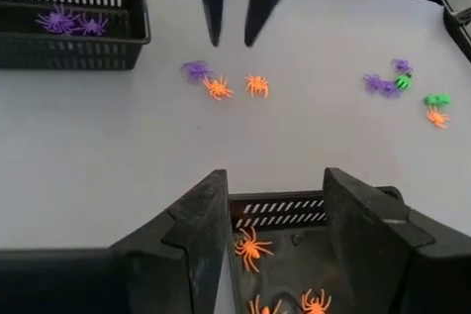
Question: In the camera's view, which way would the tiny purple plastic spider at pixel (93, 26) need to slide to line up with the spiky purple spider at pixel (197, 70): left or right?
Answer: right

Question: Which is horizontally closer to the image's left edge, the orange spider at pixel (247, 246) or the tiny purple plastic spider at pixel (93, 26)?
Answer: the tiny purple plastic spider

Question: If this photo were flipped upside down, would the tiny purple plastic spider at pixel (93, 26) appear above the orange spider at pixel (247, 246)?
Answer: no

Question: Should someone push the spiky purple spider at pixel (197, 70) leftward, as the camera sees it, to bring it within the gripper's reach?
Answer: no

